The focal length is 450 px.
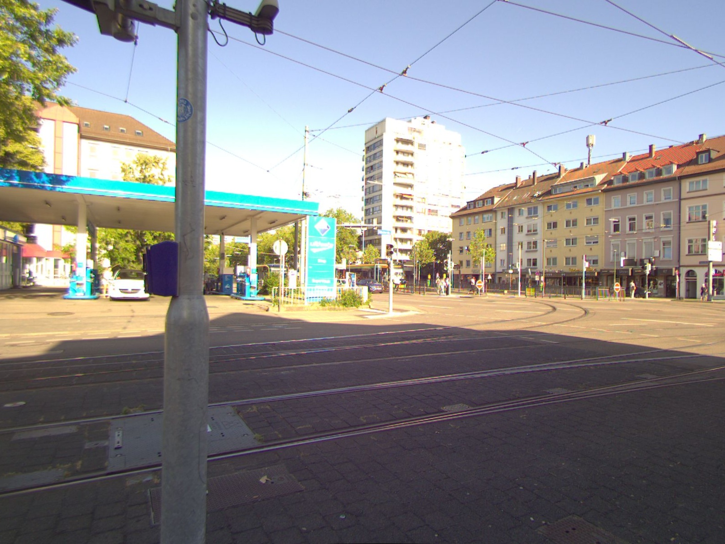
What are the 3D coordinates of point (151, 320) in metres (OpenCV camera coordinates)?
(-6.51, 1.44, 14.08)

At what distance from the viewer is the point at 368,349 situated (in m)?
8.11

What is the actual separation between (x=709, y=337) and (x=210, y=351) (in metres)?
11.5

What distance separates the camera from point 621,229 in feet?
195

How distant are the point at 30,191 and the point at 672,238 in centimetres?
6273

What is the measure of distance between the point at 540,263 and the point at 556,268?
152 inches

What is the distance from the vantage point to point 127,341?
30.8ft

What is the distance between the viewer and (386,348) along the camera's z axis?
826 cm

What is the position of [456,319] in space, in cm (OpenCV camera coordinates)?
(300, 148, 1417)

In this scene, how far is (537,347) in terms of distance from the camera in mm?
8609

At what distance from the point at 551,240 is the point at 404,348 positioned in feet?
223

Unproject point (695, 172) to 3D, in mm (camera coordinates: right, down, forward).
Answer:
(39709, -11350, 51598)

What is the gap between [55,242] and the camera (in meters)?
42.7

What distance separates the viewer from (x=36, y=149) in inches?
1847

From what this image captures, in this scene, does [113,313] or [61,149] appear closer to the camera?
[113,313]

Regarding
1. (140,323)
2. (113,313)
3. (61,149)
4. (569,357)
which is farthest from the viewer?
(61,149)

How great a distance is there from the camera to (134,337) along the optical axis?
394 inches

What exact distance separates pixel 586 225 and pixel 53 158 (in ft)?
223

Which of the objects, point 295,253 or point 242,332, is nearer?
point 242,332

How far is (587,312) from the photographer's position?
17825mm

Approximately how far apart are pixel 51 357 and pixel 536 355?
801cm

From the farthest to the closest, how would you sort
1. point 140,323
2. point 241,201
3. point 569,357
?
point 241,201 → point 140,323 → point 569,357
